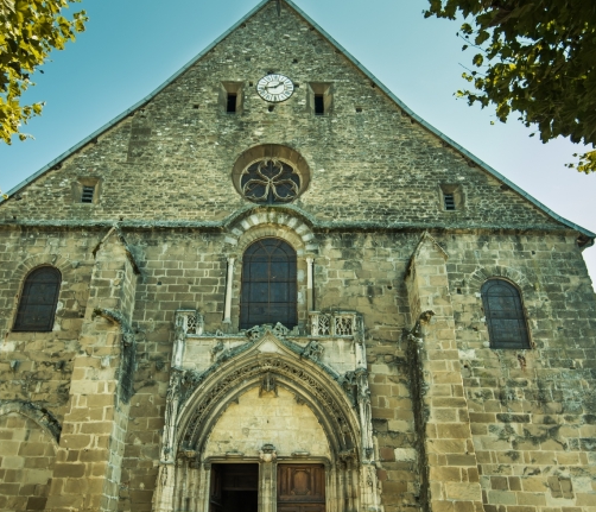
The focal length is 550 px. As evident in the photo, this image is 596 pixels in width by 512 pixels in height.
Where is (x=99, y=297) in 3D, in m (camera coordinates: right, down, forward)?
(-3.74, 0.78, 10.01)

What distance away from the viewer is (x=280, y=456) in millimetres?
9848

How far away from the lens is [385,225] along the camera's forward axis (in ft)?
39.3

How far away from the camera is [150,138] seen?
516 inches

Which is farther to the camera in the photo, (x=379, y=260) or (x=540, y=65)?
(x=379, y=260)

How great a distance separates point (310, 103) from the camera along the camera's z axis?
548 inches

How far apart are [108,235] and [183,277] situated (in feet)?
5.72

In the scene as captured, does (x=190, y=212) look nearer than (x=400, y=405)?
No

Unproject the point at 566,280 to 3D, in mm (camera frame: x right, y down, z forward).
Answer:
(5508, 537, 11584)

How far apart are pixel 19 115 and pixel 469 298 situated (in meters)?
8.91

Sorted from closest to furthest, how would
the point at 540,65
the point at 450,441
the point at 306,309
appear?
the point at 540,65
the point at 450,441
the point at 306,309

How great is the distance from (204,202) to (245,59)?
4.64 meters

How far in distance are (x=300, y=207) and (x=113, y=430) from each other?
615 centimetres

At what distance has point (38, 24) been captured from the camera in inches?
298

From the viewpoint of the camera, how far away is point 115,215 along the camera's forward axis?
39.2 ft

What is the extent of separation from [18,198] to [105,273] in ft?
11.7

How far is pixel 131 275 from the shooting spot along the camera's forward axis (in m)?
10.7

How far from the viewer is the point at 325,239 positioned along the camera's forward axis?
1189 centimetres

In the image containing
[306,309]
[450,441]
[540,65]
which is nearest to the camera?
[540,65]

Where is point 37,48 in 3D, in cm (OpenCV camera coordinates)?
(-344, -273, 716)

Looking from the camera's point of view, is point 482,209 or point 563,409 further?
point 482,209

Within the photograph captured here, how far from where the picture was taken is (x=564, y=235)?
12.1 meters

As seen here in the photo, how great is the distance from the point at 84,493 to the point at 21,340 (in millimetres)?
3660
